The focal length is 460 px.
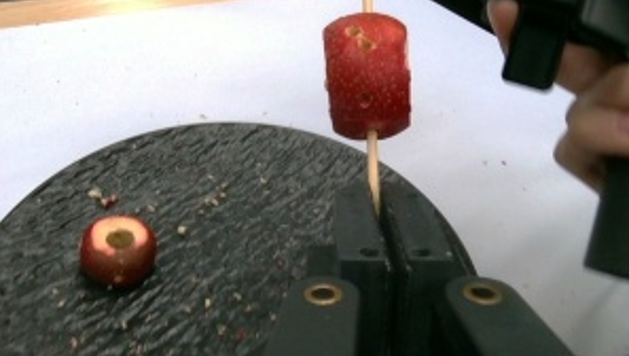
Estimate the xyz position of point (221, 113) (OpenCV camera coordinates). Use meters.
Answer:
(-0.062, -0.043, 0.312)

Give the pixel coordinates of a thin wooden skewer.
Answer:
(371, 168)

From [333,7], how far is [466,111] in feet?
0.653

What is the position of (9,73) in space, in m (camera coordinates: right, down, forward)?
(-0.202, -0.069, 0.310)

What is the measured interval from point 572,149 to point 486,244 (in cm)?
12.0

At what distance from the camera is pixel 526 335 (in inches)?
2.34

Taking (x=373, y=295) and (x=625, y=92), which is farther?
(x=625, y=92)

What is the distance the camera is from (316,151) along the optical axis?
0.872 ft

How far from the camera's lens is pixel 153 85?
12.79 inches

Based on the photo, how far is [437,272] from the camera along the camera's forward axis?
7.6 cm

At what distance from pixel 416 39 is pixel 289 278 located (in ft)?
1.077

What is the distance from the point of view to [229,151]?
0.845ft

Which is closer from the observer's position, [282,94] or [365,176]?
[365,176]

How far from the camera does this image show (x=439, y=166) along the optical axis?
307mm

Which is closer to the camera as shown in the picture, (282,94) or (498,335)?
(498,335)

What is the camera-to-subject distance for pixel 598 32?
12.2cm

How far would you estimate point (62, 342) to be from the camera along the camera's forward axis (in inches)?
6.59

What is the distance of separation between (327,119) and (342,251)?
0.253 m
